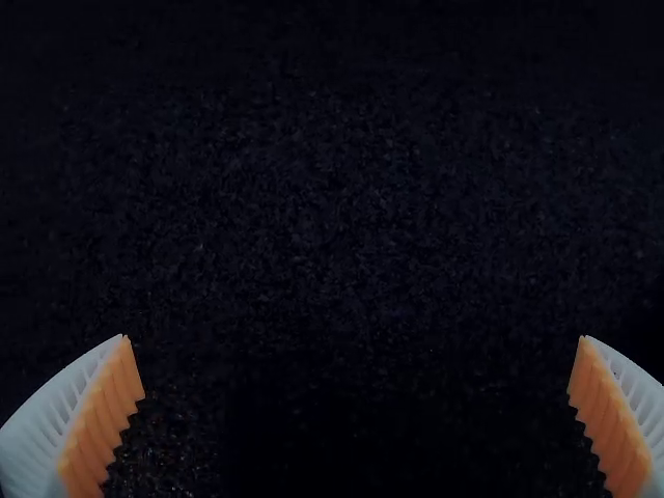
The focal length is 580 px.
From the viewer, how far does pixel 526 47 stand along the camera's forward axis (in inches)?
7.79

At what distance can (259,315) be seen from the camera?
0.166 metres

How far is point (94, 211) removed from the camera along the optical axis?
0.563ft

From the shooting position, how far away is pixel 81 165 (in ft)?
0.576

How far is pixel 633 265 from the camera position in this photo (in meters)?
0.176

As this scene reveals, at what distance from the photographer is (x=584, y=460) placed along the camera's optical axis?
15.8cm

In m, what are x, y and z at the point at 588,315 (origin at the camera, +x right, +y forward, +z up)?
(0.073, 0.171, -0.018)

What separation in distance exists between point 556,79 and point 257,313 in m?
0.137

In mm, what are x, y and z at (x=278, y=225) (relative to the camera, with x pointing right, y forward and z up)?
(-25, 173, 10)

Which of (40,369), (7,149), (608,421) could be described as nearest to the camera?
(608,421)

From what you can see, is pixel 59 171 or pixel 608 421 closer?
pixel 608 421

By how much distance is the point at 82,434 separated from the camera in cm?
9.0

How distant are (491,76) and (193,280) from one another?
124 mm

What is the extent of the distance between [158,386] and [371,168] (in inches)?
3.75

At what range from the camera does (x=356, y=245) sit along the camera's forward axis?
17.3 cm

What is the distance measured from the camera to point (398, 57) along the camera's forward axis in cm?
19.2

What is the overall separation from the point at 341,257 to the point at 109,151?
0.089 meters

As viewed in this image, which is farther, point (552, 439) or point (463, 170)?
point (463, 170)

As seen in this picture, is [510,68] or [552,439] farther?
[510,68]

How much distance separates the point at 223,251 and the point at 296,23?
9.0cm

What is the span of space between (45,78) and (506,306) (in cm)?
19.4

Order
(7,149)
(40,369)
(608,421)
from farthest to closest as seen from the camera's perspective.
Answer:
(7,149), (40,369), (608,421)

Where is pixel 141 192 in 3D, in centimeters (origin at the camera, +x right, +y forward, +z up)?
(-7.2, 17.4, 2.2)
